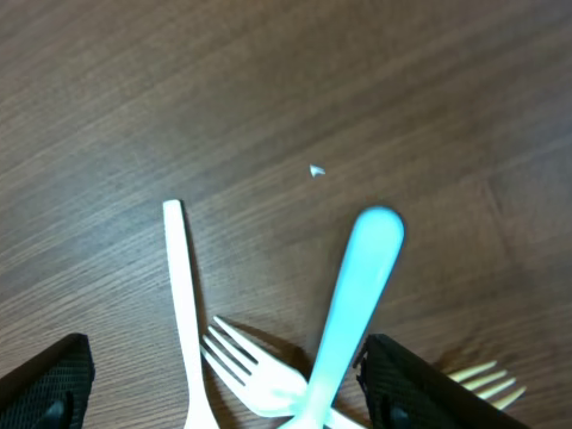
> Name the side of the pale blue utensil at pixel 374,244 where the white fork at pixel 271,387 is, right or left.
(A) left (B) right
A
> Which is horizontally closer to the image's left edge, the white fork at pixel 271,387 or the pale blue utensil at pixel 374,244?
(A) the white fork (B) the pale blue utensil
A
